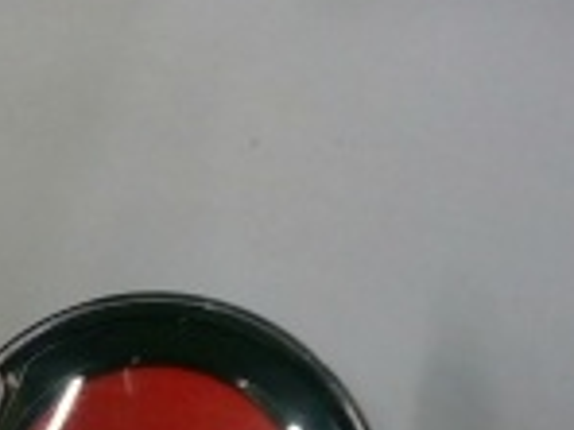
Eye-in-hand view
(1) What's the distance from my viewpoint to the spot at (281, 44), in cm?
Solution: 17.7 centimetres
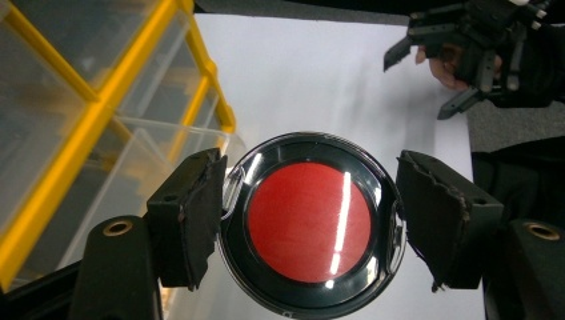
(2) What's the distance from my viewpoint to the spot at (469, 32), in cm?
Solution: 30.6 centimetres
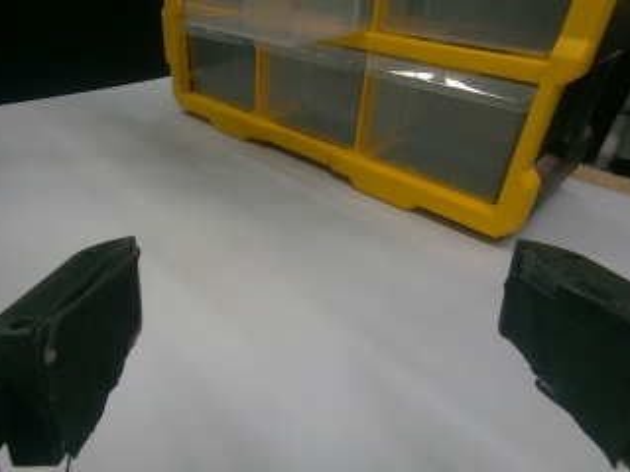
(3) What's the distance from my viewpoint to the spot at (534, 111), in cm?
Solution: 26.1 centimetres
